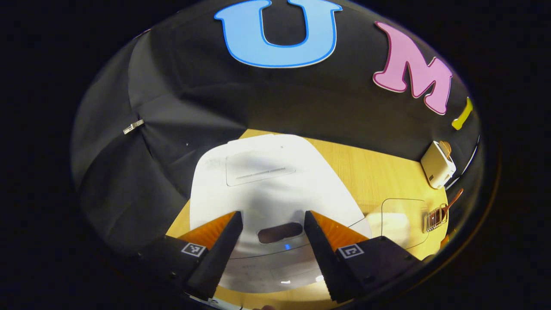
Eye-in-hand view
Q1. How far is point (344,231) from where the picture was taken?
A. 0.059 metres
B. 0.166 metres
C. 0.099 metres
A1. C.

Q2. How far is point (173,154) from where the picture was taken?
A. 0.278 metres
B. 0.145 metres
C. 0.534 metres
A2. C.

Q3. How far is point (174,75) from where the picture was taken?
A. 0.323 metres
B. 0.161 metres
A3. A.

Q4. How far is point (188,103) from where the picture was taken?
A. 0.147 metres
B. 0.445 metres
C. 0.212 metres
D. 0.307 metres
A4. B.

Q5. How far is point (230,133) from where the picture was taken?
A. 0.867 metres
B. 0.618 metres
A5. B.

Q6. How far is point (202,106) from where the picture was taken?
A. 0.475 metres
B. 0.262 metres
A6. A.

